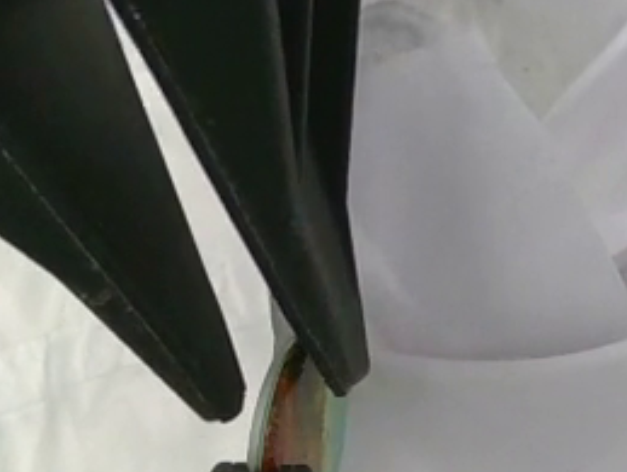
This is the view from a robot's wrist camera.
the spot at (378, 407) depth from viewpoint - 19cm
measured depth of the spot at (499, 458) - 20cm
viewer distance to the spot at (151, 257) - 13cm
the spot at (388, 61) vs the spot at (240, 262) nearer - the spot at (388, 61)
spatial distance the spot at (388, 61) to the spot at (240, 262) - 20cm
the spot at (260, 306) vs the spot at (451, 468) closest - the spot at (451, 468)
